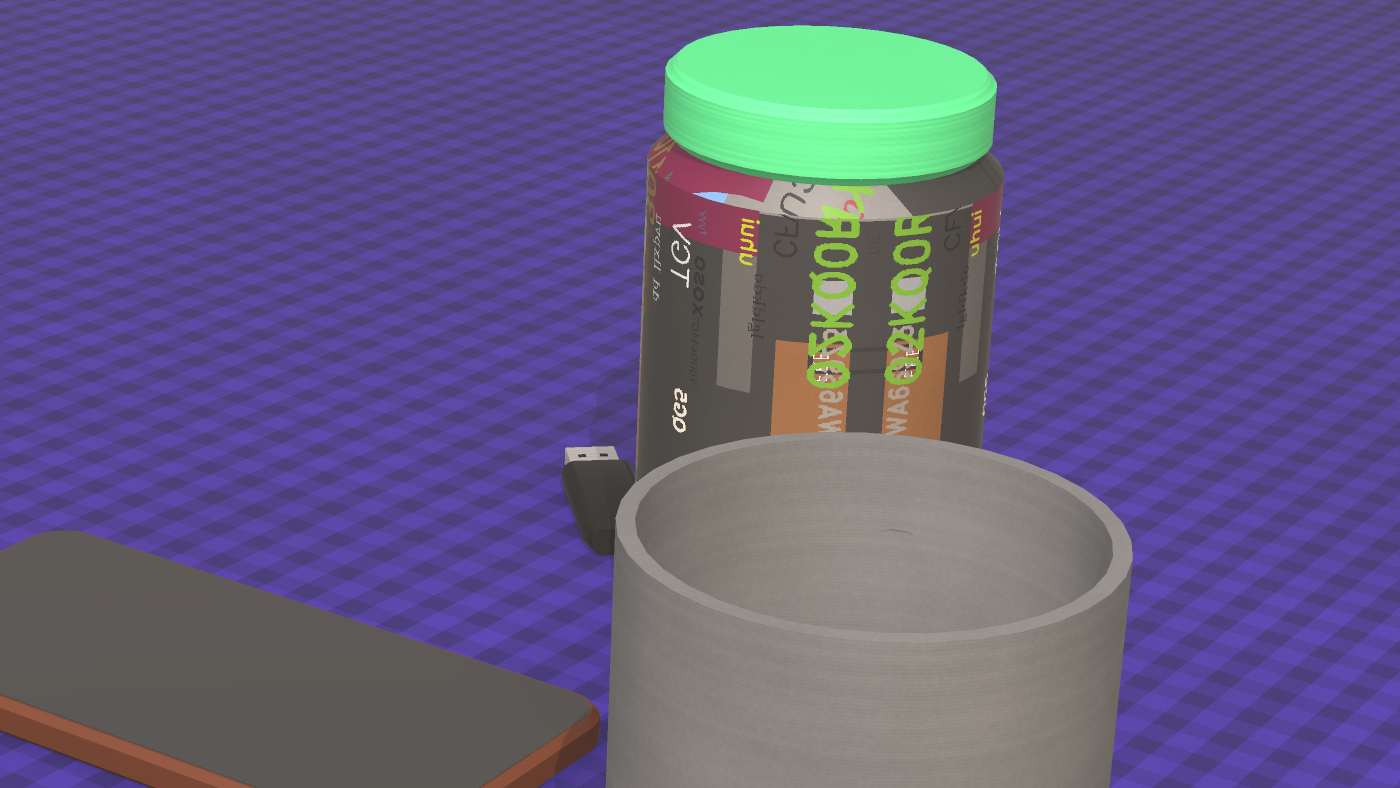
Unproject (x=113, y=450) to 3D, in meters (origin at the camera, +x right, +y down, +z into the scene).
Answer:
(-0.142, 0.014, 0.761)

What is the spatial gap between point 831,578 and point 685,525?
32 millimetres

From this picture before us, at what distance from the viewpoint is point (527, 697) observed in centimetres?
63.0

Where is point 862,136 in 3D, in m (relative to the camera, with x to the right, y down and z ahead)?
(0.030, -0.048, 0.589)

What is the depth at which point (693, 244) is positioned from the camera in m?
0.605

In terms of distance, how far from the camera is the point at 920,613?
0.530 metres

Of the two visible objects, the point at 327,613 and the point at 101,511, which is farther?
the point at 101,511

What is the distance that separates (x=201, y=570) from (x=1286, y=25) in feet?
2.111

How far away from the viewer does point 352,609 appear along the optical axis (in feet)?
2.244

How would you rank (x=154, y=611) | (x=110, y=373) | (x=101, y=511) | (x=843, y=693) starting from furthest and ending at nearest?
(x=110, y=373)
(x=101, y=511)
(x=154, y=611)
(x=843, y=693)

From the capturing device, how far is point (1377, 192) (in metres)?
1.004

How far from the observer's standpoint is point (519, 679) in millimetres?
638

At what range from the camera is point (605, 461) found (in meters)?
0.748

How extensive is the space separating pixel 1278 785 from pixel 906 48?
16.5cm

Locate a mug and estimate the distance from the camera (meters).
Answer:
(867,571), 0.529 meters

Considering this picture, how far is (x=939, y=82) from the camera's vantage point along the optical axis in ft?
1.998

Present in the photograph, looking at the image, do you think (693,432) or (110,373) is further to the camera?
(110,373)
